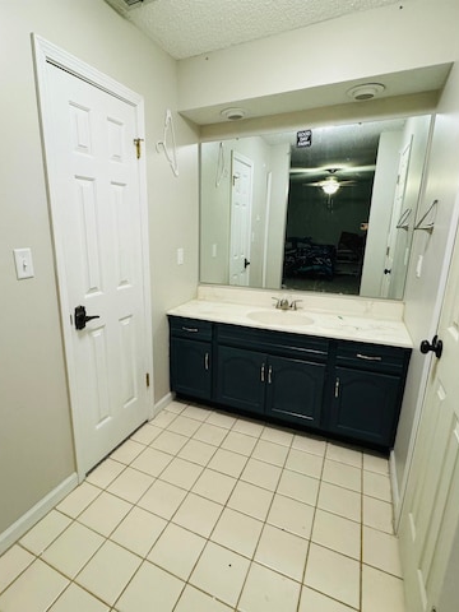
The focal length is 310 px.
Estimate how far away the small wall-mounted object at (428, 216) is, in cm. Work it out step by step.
Opposite edges: (437, 199), (416, 230)
Actual span ~ 19.1 cm
Apparent span = sqrt((437 - 416)**2 + (230 - 199)**2) = 37 px
Depth = focal length * actual span / apparent span = 310 * 19.1 / 37 = 160.0 cm
